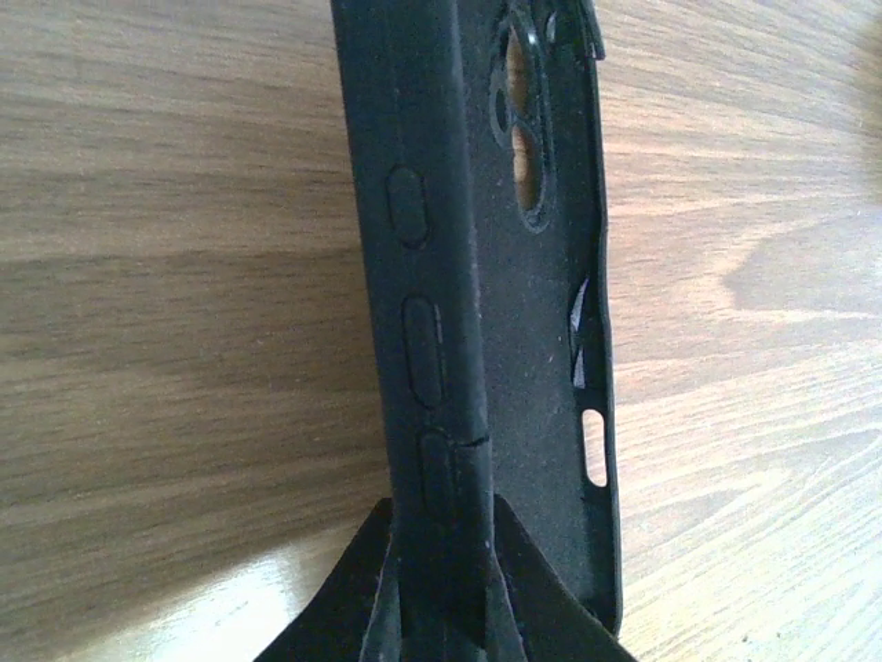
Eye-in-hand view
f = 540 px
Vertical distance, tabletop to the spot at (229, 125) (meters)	0.000
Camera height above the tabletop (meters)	0.090
